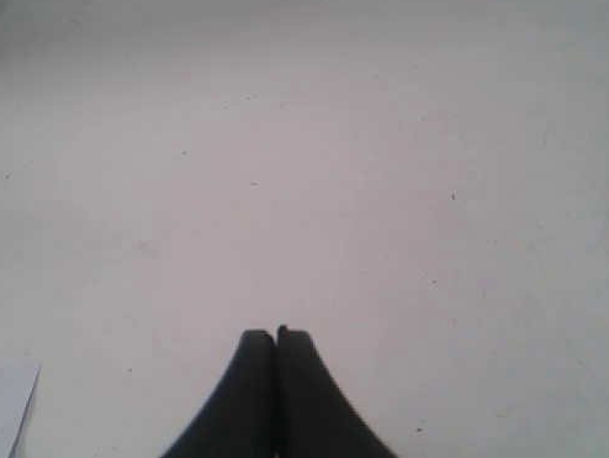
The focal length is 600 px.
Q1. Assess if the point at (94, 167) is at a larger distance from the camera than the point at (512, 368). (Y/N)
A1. Y

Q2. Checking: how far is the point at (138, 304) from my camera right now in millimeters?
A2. The camera is 289 millimeters from the point at (138, 304).

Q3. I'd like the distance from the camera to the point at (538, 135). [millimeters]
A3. Maybe 389 millimeters.

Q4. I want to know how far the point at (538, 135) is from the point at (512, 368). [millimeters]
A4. It comes to 180 millimeters.

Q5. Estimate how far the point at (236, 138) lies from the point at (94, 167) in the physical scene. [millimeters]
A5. My estimate is 90 millimeters.

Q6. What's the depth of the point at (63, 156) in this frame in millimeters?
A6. 374 millimeters from the camera.

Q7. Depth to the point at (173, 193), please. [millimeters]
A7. 348 millimeters, roughly.

